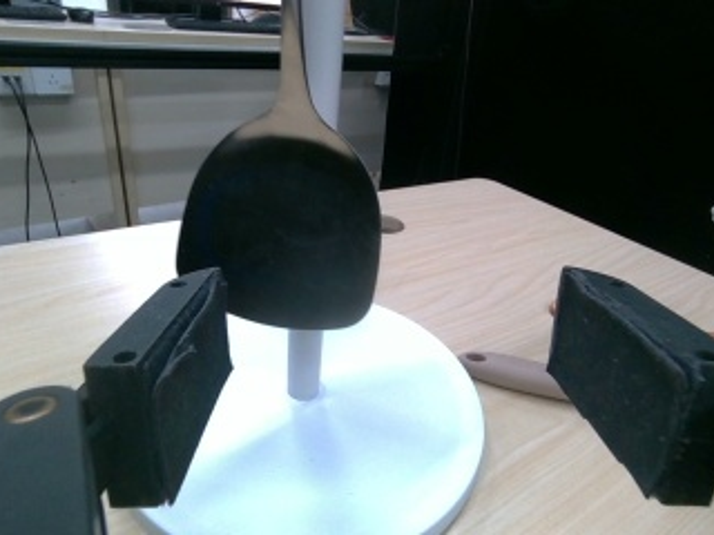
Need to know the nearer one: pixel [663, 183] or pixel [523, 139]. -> pixel [663, 183]
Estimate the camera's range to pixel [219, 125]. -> about 147.2 cm
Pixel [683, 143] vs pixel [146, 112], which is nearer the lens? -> pixel [683, 143]
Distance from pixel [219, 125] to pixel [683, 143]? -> about 121.7 cm
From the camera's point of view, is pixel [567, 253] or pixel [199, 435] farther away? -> pixel [567, 253]
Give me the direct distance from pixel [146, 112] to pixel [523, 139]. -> about 106.6 cm
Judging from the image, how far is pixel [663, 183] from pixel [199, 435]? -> about 128.8 cm
